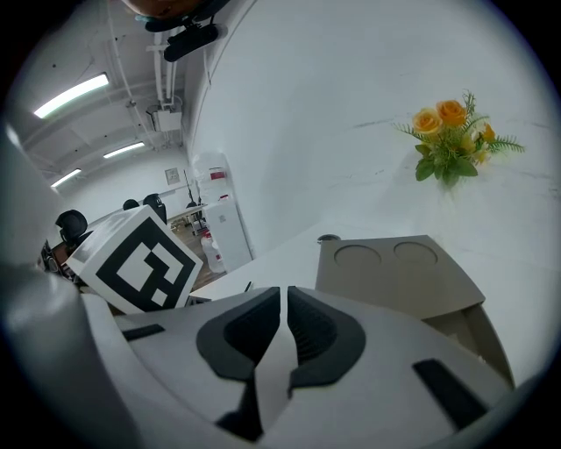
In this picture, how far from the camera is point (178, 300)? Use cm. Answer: Looks like 7.1 cm.
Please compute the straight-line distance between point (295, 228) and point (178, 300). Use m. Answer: About 0.577 m, straight-line.
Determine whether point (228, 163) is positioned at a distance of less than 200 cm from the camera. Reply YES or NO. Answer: YES
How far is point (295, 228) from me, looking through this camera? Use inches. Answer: I'd say 24.9 in.
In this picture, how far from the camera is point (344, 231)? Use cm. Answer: Roughly 37.8 cm.
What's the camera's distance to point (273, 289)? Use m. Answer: 0.099 m, roughly.
